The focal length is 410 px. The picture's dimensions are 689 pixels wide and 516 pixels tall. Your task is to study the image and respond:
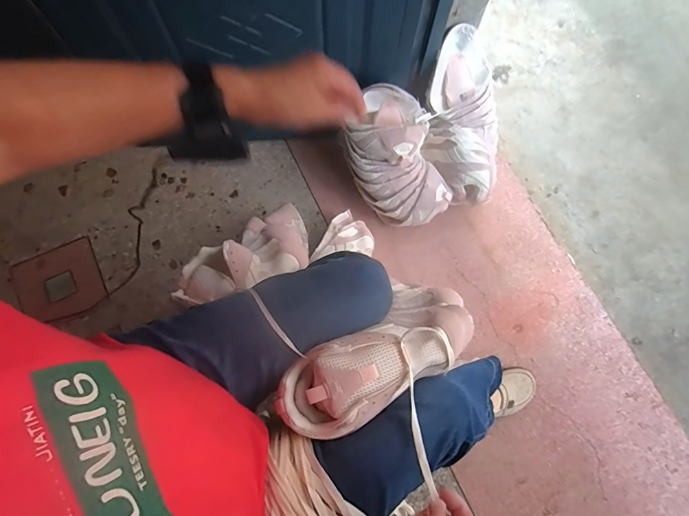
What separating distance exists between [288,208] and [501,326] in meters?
0.566

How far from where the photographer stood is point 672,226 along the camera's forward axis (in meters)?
1.148

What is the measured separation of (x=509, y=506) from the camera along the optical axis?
876mm

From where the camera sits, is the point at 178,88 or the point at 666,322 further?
the point at 666,322

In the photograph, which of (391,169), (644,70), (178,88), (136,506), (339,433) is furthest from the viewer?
(644,70)

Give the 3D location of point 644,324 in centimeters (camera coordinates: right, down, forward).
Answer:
(75.3, 16.7, 103.3)

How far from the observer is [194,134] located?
1.208 ft

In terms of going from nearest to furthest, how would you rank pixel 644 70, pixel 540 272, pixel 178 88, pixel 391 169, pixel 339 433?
pixel 178 88, pixel 339 433, pixel 391 169, pixel 540 272, pixel 644 70

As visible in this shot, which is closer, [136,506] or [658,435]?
[136,506]

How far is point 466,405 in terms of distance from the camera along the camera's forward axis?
505mm

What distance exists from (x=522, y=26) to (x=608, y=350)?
3.485 feet

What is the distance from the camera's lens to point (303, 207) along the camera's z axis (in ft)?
3.373

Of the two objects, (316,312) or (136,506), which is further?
(316,312)

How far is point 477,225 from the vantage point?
3.368 ft

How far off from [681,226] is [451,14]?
0.882m

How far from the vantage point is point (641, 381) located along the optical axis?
0.966 metres

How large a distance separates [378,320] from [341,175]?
61.3 cm

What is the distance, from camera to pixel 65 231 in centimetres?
104.5

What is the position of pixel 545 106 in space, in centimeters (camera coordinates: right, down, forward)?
(61.1, -46.1, 125.1)

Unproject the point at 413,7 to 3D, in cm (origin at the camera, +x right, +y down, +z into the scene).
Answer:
(12.7, -45.9, 75.1)

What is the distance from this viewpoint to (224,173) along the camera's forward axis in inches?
41.39

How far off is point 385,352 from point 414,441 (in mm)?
101

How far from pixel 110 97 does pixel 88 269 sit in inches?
33.59
